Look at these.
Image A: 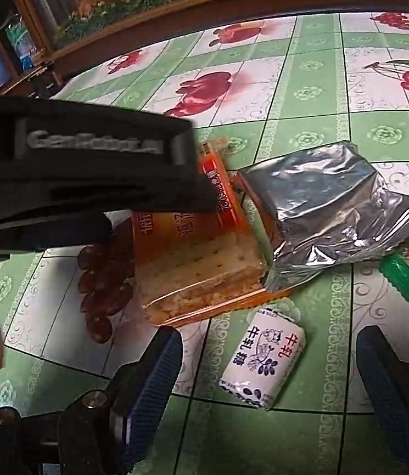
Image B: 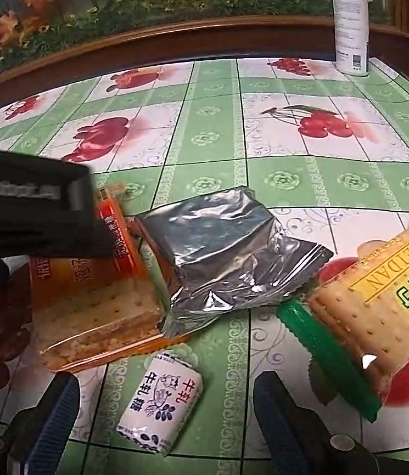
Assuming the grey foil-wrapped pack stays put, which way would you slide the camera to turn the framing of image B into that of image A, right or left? left
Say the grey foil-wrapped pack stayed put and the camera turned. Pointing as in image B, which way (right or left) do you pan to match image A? left
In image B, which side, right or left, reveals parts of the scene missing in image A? right
